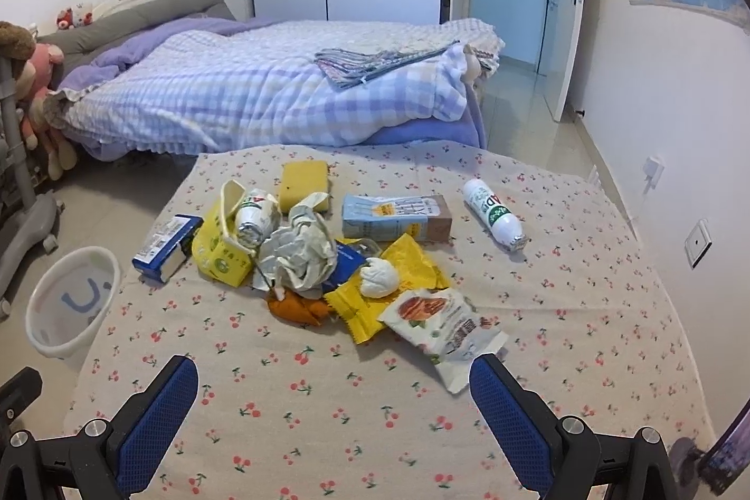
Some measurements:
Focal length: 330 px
Prompt: Plotting raw top-origin pixel (x, y) centers on a standard y-up chart, which point sits nearer the chart's top, the white snack packet at [444, 323] or the yellow sponge?
Response: The white snack packet.

Prompt: Which direction, right or left as seen in the image, should the white bottle at [495, 213] be nudged to get it farther from the white crumpled wad?
Response: Right.

Prompt: If someone blew on the yellow bag at [220, 249] from the side facing the middle of the photo, which way would it drift in the image, right or left?
Response: Left.

